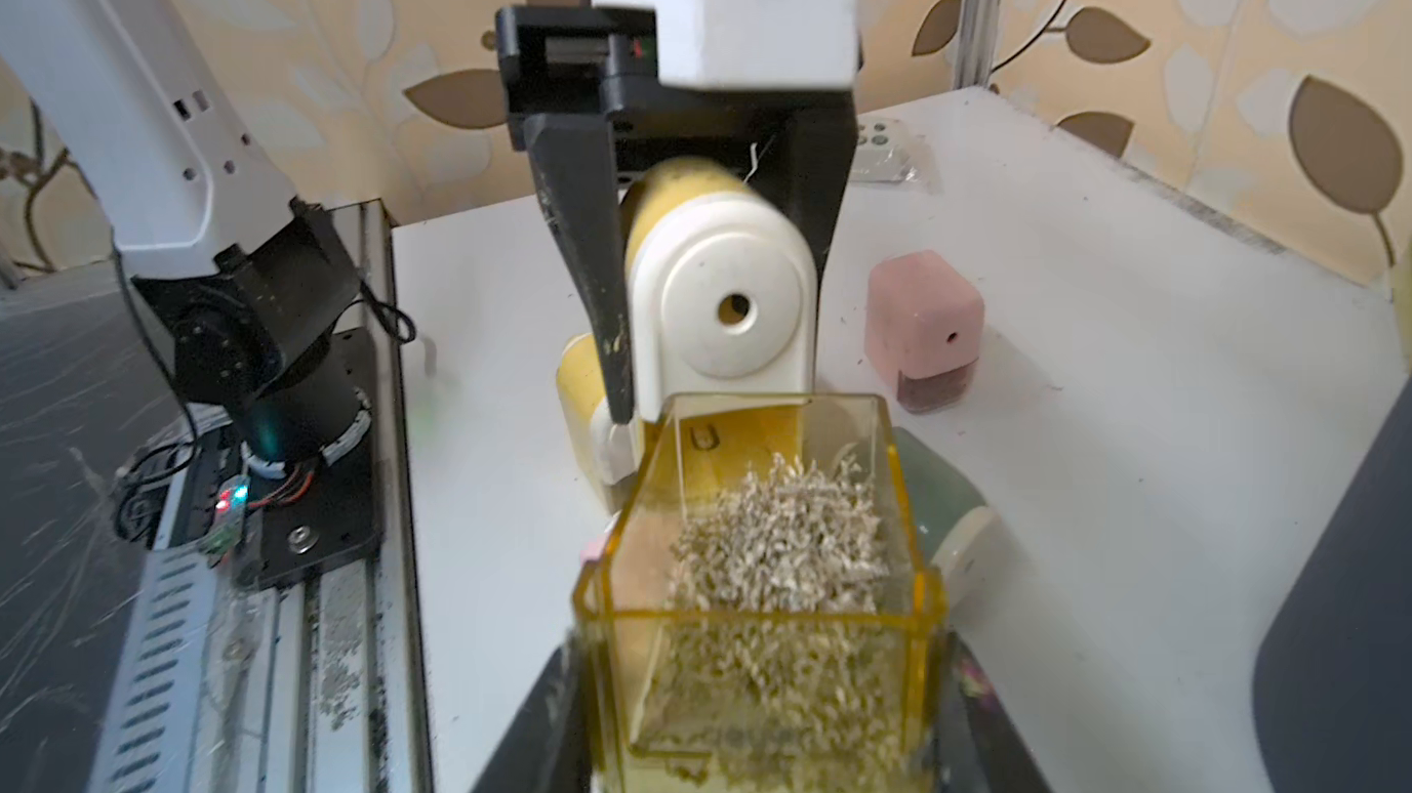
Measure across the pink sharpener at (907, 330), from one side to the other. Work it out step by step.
True span ≈ 7.4 cm
Edge pixels: (865, 330), (981, 330)
Apparent span = 981 − 865 = 116 px
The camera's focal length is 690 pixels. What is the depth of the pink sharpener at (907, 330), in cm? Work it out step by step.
Distance from the camera = focal length × true span / apparent span = 690 × 7.4 / 116 = 44.0 cm
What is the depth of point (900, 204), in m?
0.670
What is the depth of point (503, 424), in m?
0.466
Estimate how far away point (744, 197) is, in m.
0.166
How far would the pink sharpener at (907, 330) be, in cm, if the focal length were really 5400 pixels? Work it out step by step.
Distance from the camera = focal length × true span / apparent span = 5400 × 7.4 / 116 = 344.5 cm
